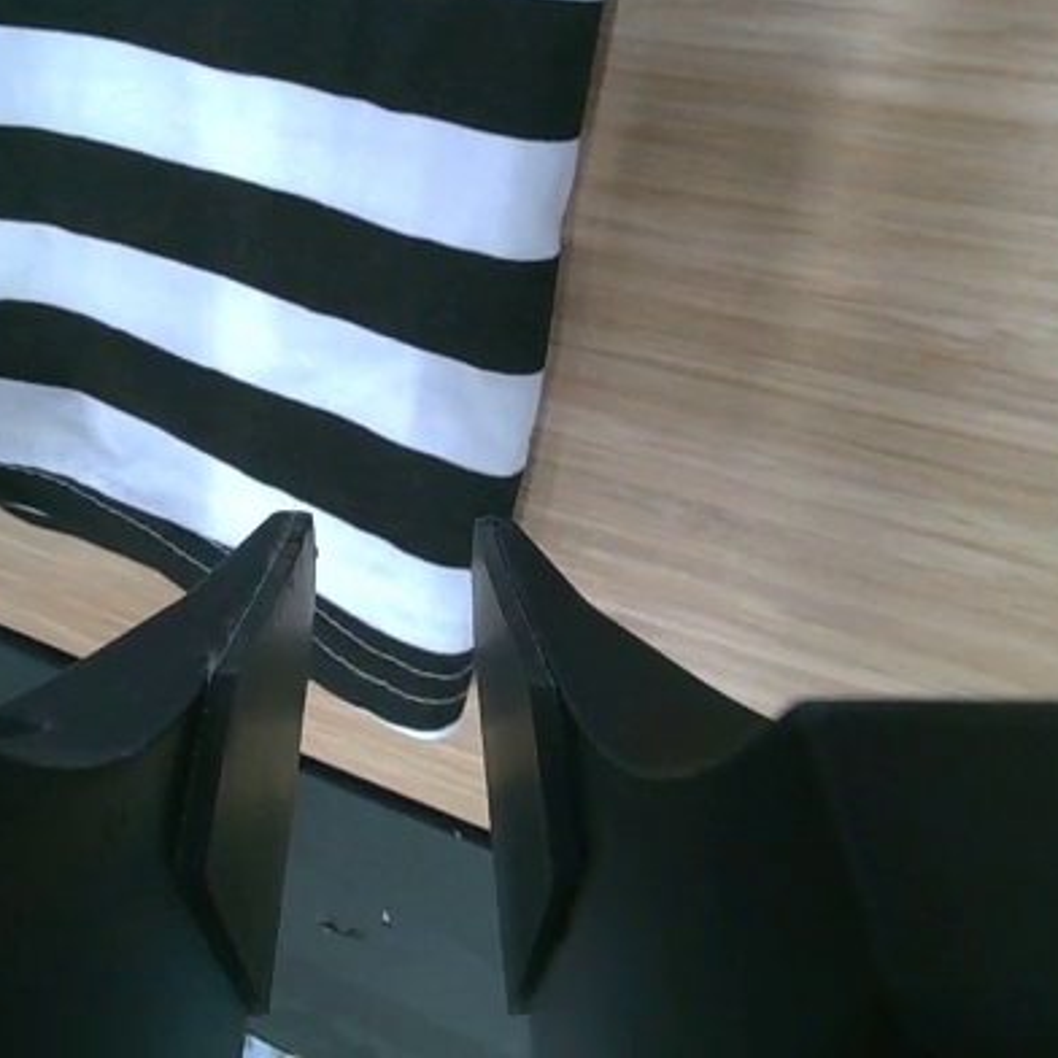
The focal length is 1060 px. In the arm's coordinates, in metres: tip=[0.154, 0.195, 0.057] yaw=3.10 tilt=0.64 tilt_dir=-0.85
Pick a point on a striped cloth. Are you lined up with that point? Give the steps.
Striped cloth: at (273, 39)
Where the gripper would land, going straight down: (481, 444)
Gap right in the image ≈ -0.039 m
Gap up in the image ≈ 0.062 m
Image right, in the arm's axes = (cos(yaw), sin(yaw)) = (cos(3.10), sin(3.10)) = (-0.999, 0.042)
Image up, in the arm's axes = (-sin(yaw), cos(yaw)) = (-0.042, -0.999)
Move = gap right * image right + gap up * image up = -0.039 * (-0.999, 0.042) + 0.062 * (-0.042, -0.999) = (0.036, -0.064) m
Goal = tip + move = (0.154, 0.195) + (0.036, -0.064) = (0.190, 0.131) m
Distance to move = sqrt(0.036^2 + (-0.064)^2) = 0.073 m
Lined up (within 0.02 m)? 0.073 >= 0.02, so no
